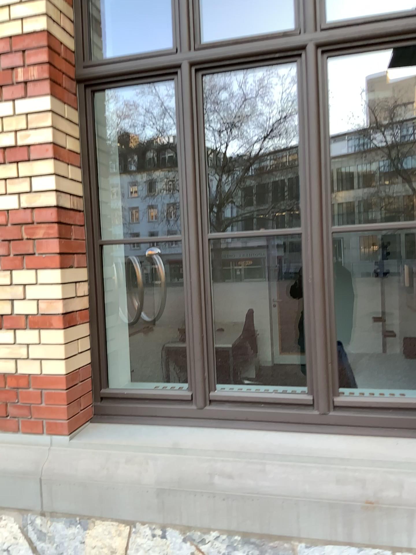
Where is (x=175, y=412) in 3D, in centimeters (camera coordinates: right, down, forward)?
(-15, 68, 222)

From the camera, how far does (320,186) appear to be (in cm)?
202

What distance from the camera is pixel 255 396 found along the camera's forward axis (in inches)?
85.2

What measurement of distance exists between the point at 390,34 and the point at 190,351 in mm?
1635

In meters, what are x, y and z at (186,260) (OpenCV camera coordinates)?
(-0.10, -0.05, 2.20)

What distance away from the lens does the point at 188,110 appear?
7.03ft

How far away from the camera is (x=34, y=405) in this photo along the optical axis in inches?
84.6

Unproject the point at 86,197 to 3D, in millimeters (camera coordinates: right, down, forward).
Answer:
(-606, -373, 2311)

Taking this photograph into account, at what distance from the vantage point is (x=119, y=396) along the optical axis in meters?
2.31

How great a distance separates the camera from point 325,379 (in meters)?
2.06

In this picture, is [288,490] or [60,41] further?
[60,41]

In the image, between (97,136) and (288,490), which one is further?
(97,136)

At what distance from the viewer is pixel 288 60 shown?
207 centimetres

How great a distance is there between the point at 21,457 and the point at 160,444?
66 cm

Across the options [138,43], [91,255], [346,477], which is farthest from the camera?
[138,43]

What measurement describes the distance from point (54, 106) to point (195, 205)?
0.78m

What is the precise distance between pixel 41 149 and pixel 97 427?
1326 mm

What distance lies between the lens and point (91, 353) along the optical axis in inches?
90.4

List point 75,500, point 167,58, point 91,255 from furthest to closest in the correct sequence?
1. point 91,255
2. point 167,58
3. point 75,500

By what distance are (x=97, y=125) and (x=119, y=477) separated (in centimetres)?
177

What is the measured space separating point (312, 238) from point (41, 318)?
1283 millimetres

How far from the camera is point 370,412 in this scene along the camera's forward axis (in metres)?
2.02
